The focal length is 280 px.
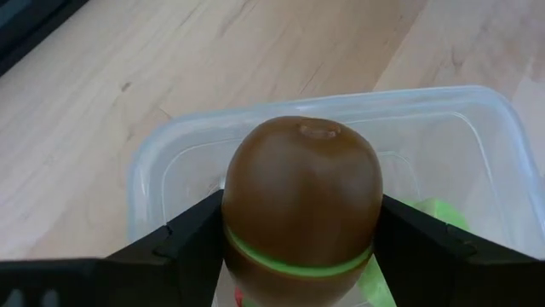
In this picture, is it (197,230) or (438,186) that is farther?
(438,186)

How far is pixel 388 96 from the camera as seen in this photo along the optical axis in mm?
179

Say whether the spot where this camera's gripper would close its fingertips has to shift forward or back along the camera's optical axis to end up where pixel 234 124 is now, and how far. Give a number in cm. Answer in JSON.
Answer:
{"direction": "forward", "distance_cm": 4.4}

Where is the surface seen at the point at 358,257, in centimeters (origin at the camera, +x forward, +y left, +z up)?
(8.3, -2.5, -3.1)

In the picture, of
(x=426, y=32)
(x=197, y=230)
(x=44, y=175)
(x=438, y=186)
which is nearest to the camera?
(x=197, y=230)

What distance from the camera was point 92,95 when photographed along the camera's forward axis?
141 mm

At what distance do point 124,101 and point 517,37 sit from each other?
28.7cm

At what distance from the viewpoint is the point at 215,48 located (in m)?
0.160

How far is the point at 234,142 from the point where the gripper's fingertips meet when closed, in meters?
0.059

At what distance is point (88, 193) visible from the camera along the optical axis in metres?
0.132

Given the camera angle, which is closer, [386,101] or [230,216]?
[230,216]

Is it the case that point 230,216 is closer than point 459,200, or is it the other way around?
point 230,216

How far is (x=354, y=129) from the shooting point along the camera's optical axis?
6.64 inches

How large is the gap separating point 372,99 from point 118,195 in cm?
15.5

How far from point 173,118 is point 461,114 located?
0.189 meters

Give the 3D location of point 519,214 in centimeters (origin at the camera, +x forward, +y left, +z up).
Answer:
(18.4, -16.5, -3.9)

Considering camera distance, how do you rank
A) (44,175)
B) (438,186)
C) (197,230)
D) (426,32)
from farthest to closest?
(426,32) > (438,186) > (44,175) > (197,230)

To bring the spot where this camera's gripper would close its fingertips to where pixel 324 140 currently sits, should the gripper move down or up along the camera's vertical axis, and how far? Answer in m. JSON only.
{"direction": "up", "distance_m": 0.024}

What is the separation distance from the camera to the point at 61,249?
0.126 meters

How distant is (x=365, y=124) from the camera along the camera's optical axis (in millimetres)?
171

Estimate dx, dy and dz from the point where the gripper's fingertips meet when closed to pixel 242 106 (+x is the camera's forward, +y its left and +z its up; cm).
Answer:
(4.7, 2.8, 4.7)

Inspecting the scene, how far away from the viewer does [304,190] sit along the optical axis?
0.075 metres

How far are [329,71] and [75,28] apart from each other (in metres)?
0.144

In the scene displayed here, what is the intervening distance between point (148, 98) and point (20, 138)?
61mm

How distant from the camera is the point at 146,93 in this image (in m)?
0.147

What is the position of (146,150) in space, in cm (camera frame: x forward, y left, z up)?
(14.1, 6.6, 0.3)

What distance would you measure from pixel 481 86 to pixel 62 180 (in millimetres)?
269
